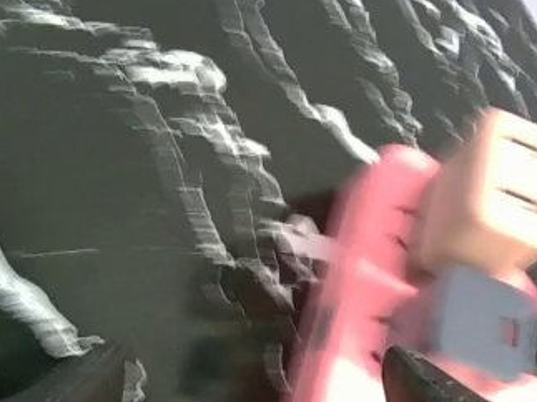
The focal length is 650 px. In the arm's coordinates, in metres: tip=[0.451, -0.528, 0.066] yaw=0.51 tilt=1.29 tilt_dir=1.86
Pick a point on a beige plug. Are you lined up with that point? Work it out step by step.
Beige plug: pixel (489, 213)
Going straight down, the gripper lands at: (156, 387)
Error right in the image ~ 0.053 m
Error up in the image ~ 0.041 m
Image right, in the arm's axes = (cos(yaw), sin(yaw)) = (cos(0.51), sin(0.51)) = (0.873, 0.488)
Image up, in the arm's axes = (-sin(yaw), cos(yaw)) = (-0.488, 0.873)
Move = error right * image right + error up * image up = 0.053 * (0.873, 0.488) + 0.041 * (-0.488, 0.873) = (0.026, 0.062) m
New position = tip + move = (0.451, -0.528) + (0.026, 0.062) = (0.477, -0.466) m
Length of the move = sqrt(0.026**2 + 0.062**2) = 0.067 m
Lined up (within 0.02 m)? 0.067 >= 0.02, so no
